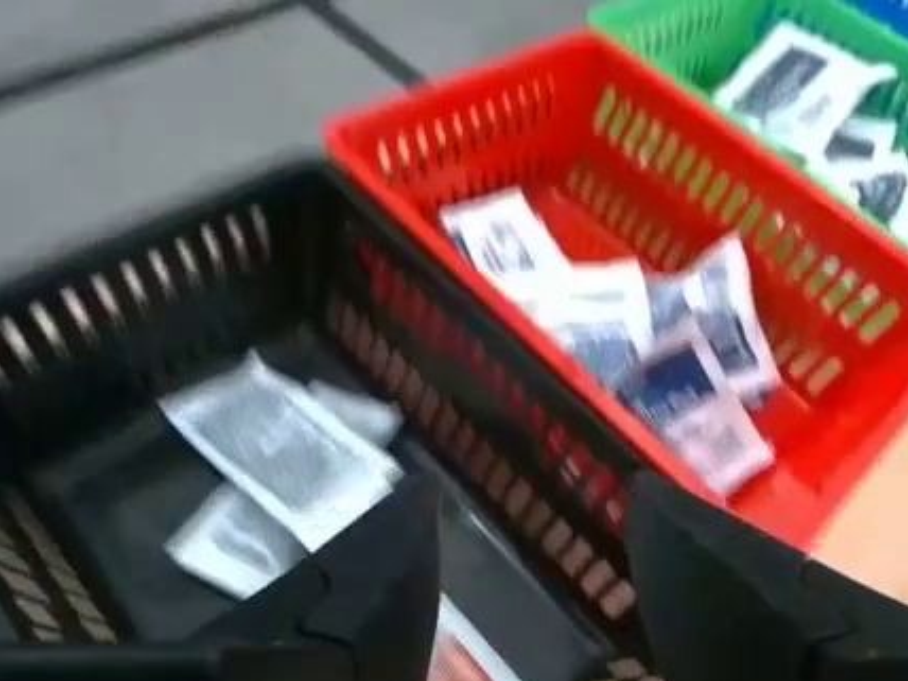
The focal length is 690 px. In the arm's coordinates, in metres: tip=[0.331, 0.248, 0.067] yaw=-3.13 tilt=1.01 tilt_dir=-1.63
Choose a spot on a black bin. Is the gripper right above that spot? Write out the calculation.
Black bin: pixel (47, 425)
Where the gripper would land: (483, 647)
Offset right in the image ≈ -0.109 m
Offset up in the image ≈ 0.041 m
Image right, in the arm's axes = (cos(yaw), sin(yaw)) = (cos(-3.13), sin(-3.13)) = (-1.000, -0.012)
Image up, in the arm's axes = (-sin(yaw), cos(yaw)) = (0.012, -1.000)
Move = offset right × image right + offset up × image up = -0.109 × (-1.000, -0.012) + 0.041 × (0.012, -1.000) = (0.109, -0.040) m
Goal = tip + move = (0.331, 0.248) + (0.109, -0.040) = (0.440, 0.208) m
Length of the move = √(0.109² + (-0.040)²) = 0.116 m
Lined up (within 0.02 m)? 0.116 ≥ 0.02, so no
